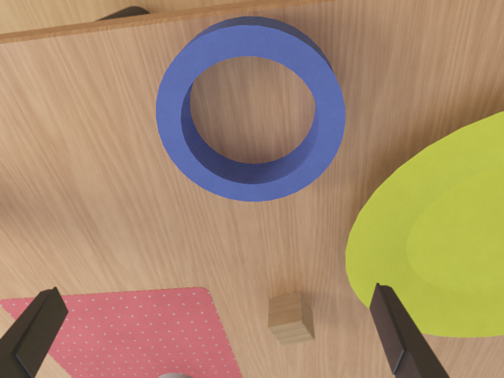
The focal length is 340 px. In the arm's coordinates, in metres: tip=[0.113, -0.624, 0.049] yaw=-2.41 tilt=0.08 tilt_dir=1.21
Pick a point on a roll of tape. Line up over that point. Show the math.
Roll of tape: at (229, 171)
Going straight down, the gripper lands at: (249, 113)
Offset right in the image: about -0.012 m
Offset up in the image: about -0.033 m
Image right, in the arm's axes = (cos(yaw), sin(yaw)) = (cos(-2.41), sin(-2.41)) = (-0.744, -0.668)
Image up, in the arm's axes = (-sin(yaw), cos(yaw)) = (0.668, -0.744)
Move = offset right * image right + offset up * image up = -0.012 * (-0.744, -0.668) + (-0.033) * (0.668, -0.744) = (-0.013, 0.033) m
Goal = tip + move = (0.113, -0.624) + (-0.013, 0.033) = (0.100, -0.591) m
Length of the move = sqrt((-0.013)^2 + 0.033^2) = 0.035 m
Lined up to begin with (within 0.02 m)? 0.035 >= 0.02, so no
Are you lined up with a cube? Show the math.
Cube: at (290, 319)
Going straight down, the gripper lands at: (249, 113)
Offset right in the image: about 0.035 m
Offset up in the image: about -0.171 m
Image right, in the arm's axes = (cos(yaw), sin(yaw)) = (cos(-2.41), sin(-2.41)) = (-0.744, -0.668)
Image up, in the arm's axes = (-sin(yaw), cos(yaw)) = (0.668, -0.744)
Move = offset right * image right + offset up * image up = 0.035 * (-0.744, -0.668) + (-0.171) * (0.668, -0.744) = (-0.140, 0.104) m
Goal = tip + move = (0.113, -0.624) + (-0.140, 0.104) = (-0.027, -0.520) m
Length of the move = sqrt((-0.140)^2 + 0.104^2) = 0.174 m
Lined up (within 0.02 m)? 0.174 >= 0.02, so no
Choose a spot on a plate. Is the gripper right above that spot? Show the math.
Plate: at (439, 235)
Going straight down, the gripper lands at: (249, 113)
Offset right in the image: about 0.140 m
Offset up in the image: about -0.091 m
Image right, in the arm's axes = (cos(yaw), sin(yaw)) = (cos(-2.41), sin(-2.41)) = (-0.744, -0.668)
Image up, in the arm's axes = (-sin(yaw), cos(yaw)) = (0.668, -0.744)
Move = offset right * image right + offset up * image up = 0.140 * (-0.744, -0.668) + (-0.091) * (0.668, -0.744) = (-0.165, -0.026) m
Goal = tip + move = (0.113, -0.624) + (-0.165, -0.026) = (-0.052, -0.650) m
Length of the move = sqrt((-0.165)^2 + (-0.026)^2) = 0.167 m
Lined up (within 0.02 m)? 0.167 >= 0.02, so no
